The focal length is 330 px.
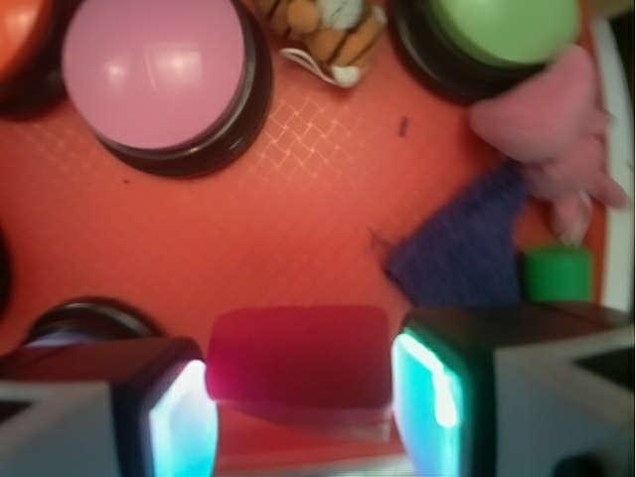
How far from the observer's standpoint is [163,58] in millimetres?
115

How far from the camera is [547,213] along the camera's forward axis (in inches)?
6.31

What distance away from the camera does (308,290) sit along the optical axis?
0.542ft

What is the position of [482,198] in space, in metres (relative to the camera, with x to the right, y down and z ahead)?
(0.075, -0.019, 0.134)

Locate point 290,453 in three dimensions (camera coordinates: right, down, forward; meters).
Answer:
(-0.006, 0.114, 0.172)

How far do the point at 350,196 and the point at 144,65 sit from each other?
0.330 feet

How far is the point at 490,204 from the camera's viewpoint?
13.2cm

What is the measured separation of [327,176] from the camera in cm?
15.6

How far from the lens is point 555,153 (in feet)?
0.40

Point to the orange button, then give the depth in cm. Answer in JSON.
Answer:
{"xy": [15, 35], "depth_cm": 11.4}

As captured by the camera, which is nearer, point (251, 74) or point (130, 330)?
point (251, 74)

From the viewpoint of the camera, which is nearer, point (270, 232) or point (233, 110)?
point (233, 110)

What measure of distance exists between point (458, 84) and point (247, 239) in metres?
0.12

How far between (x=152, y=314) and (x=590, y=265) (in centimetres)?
21.6

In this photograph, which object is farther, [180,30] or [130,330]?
[130,330]

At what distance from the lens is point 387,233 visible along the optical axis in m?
0.16

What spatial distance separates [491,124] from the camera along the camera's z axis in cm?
13.1

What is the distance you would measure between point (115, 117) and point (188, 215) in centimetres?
5.4
